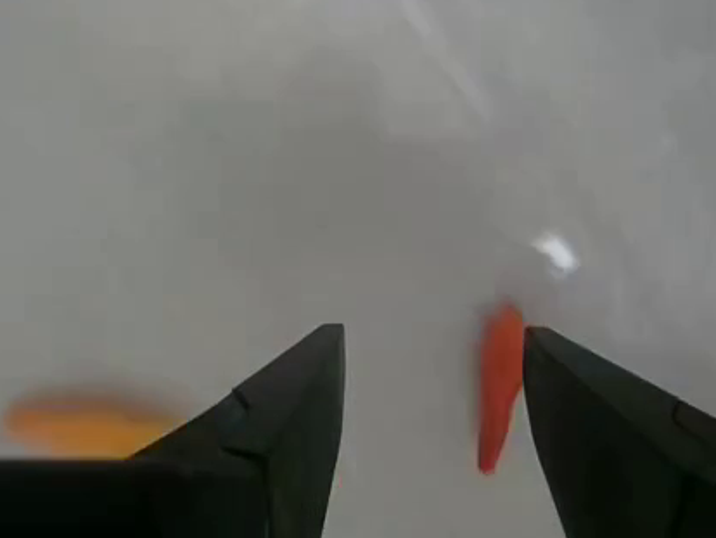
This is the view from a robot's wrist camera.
### Hit the orange chilli at (73,424) sideways toward the farthest side edge of the frame. Which way is that, left or right?
right

### If the arm reached for the image centre instead of the orange chilli at (73,424), which way would it be off from the orange chilli at (73,424), right or left?
right

### Suppose the red chilli at (498,388) gets flicked horizontally so it crosses the whole picture before leaving. Does it go left or right?
left

